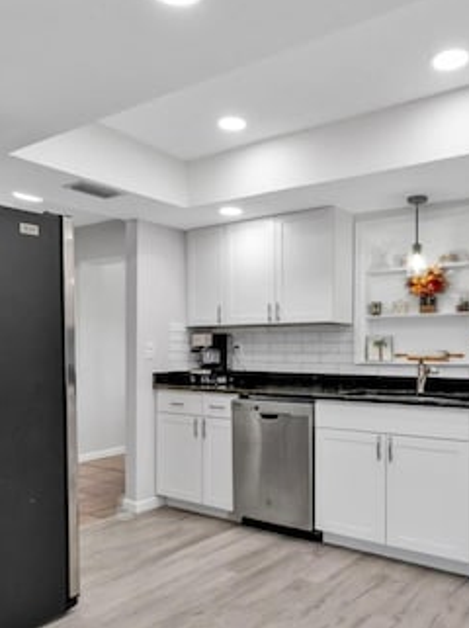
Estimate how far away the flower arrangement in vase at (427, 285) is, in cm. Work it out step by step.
Edge pixels: (427, 266), (427, 313)
Physical size: about 31.2 cm
Size in pixels = 313 - 266 = 47 px
Focal length: about 560 px
Distance from the camera = focal length * physical size / size in pixels = 560 * 31.2 / 47 = 371.7 cm
